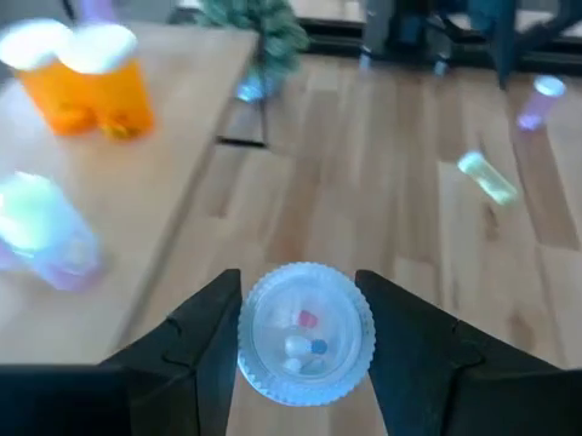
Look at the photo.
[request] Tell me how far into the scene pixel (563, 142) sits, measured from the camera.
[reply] The camera sees pixel (563, 142) at a depth of 489 millimeters.
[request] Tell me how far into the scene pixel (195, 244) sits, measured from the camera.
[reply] The camera sees pixel (195, 244) at a depth of 399 millimeters.
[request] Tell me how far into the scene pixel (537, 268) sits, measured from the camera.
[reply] The camera sees pixel (537, 268) at a depth of 385 millimeters.
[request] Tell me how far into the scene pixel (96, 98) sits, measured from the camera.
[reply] The camera sees pixel (96, 98) at a depth of 257 millimeters.
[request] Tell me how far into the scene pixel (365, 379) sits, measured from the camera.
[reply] The camera sees pixel (365, 379) at a depth of 321 millimeters.
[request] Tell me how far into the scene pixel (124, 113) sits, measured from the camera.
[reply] The camera sees pixel (124, 113) at a depth of 270 millimeters.
